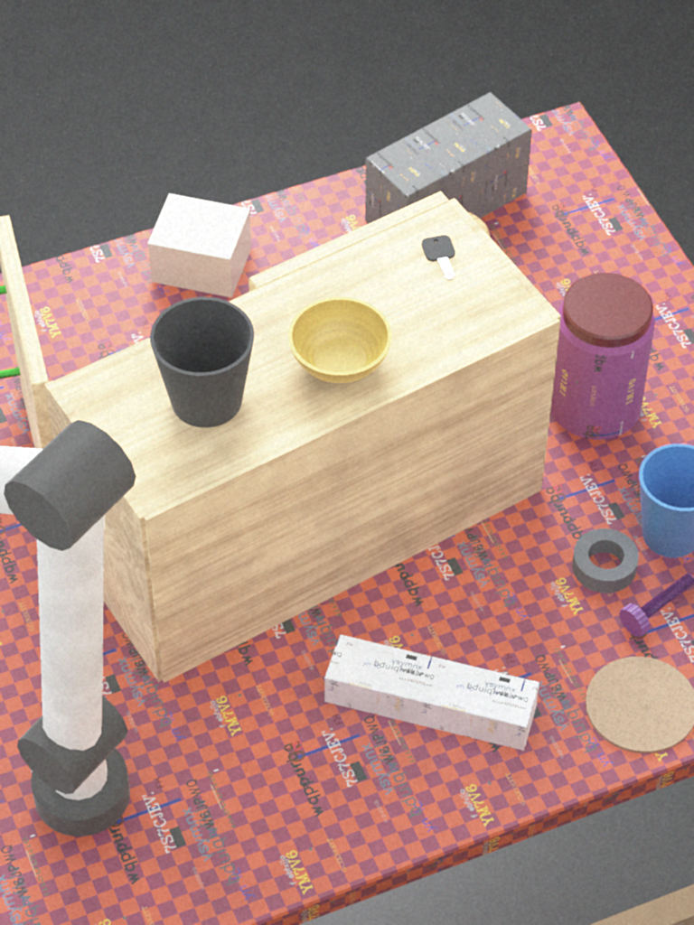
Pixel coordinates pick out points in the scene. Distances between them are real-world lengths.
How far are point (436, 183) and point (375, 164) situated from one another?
63 mm

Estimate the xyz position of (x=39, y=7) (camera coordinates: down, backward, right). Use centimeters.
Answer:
(-75.9, -394.0, -51.4)

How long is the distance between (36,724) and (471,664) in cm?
39.4

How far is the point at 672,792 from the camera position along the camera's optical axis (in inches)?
118.80

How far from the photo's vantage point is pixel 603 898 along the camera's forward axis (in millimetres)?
2925

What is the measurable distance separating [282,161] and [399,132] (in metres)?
0.197

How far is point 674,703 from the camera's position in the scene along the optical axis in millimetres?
2018

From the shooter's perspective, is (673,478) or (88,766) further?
(673,478)

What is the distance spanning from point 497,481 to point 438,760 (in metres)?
0.269

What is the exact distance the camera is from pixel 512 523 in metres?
2.140

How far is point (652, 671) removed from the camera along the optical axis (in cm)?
203.7

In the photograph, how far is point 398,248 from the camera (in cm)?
202.9

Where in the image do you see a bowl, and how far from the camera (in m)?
(340, 339), 1.961 m

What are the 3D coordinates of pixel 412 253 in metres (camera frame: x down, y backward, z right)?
(-0.180, -2.026, 0.056)

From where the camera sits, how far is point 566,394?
2.164 m

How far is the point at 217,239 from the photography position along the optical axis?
228.1 centimetres

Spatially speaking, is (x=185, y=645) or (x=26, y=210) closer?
(x=185, y=645)
